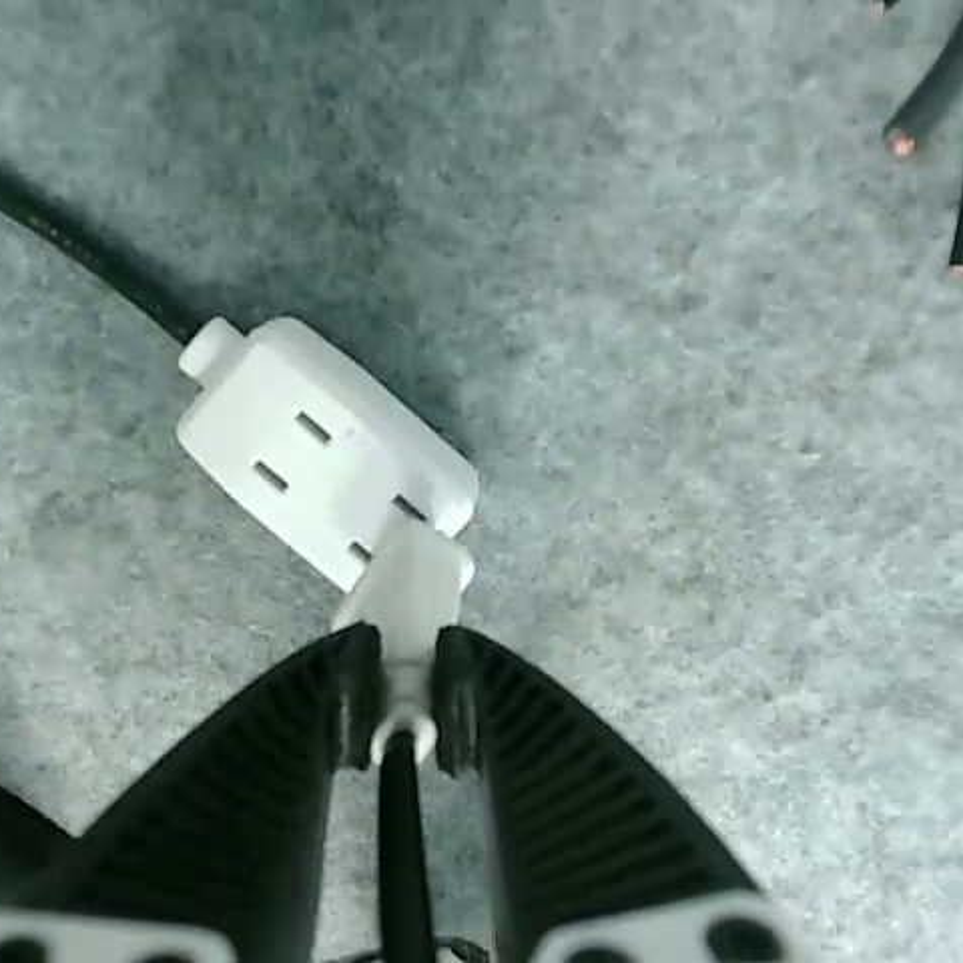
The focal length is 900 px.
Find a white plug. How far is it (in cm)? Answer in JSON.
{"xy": [297, 432], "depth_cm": 15.4}
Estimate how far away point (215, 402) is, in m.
0.155
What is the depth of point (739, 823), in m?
0.207
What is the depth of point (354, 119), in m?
0.153
